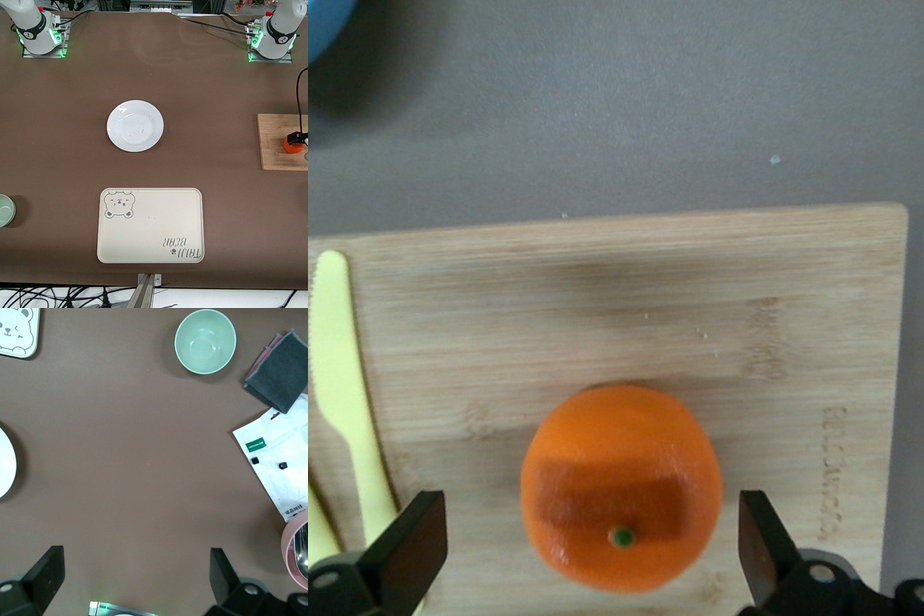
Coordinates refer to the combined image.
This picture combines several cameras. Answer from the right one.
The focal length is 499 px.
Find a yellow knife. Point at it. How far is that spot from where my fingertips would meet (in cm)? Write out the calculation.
Where the fingertips would meet: pixel (593, 501), depth ~ 16.4 cm
Yellow knife: pixel (345, 385), depth ~ 20.8 cm
Ahead = object depth - fingertip depth = 20.8 - 16.4 = 4.4 cm
Right of the fingertips ~ -10.7 cm
Down from the fingertips ~ -3.2 cm
Total distance = sqrt(ahead**2 + right**2 + down**2) = sqrt(4.4**2 + (-10.7)**2 + (-3.2)**2) = 12.0 cm
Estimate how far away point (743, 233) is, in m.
0.195
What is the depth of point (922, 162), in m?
0.201
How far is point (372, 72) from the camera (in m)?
0.191
